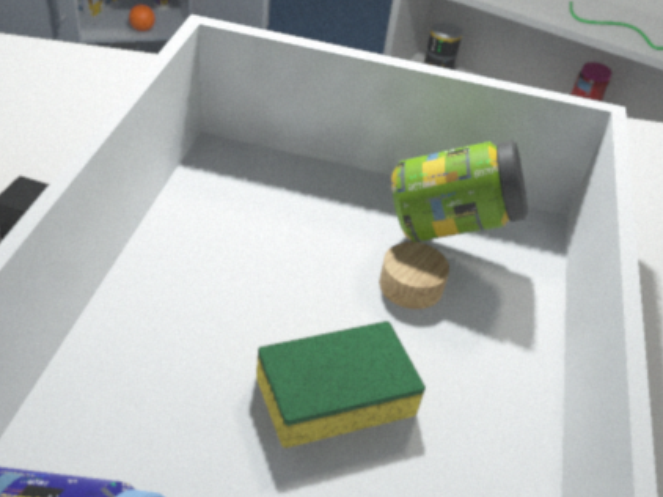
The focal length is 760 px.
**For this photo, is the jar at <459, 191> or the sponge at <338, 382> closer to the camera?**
The sponge.

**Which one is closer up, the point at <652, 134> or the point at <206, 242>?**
The point at <206, 242>.

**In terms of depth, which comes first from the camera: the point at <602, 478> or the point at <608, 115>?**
The point at <602, 478>.

